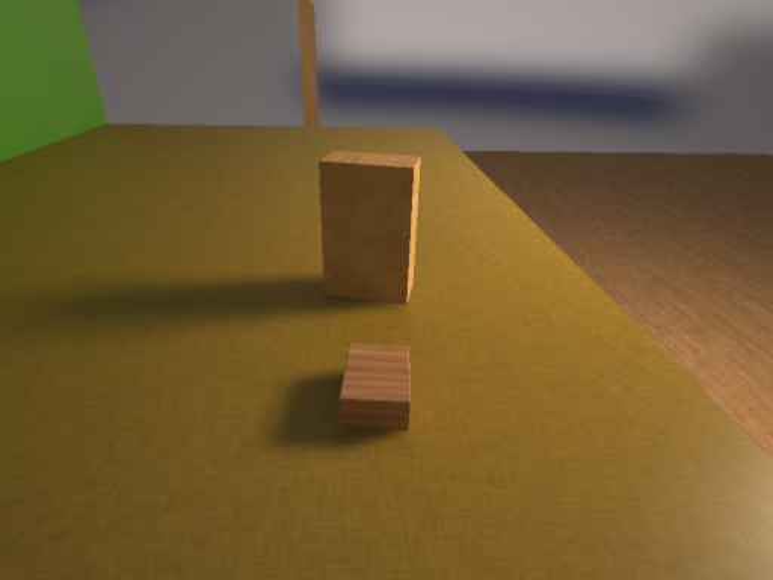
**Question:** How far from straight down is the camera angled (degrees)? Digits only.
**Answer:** 62

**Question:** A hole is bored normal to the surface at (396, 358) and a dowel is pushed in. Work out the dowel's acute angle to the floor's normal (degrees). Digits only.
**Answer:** 0

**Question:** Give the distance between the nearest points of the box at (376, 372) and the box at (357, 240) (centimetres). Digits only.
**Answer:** 13

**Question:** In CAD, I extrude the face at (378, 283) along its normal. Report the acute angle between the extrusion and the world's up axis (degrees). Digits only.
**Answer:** 90

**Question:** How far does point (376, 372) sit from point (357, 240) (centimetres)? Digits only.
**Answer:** 19

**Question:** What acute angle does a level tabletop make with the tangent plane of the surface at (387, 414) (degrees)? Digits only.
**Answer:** 90

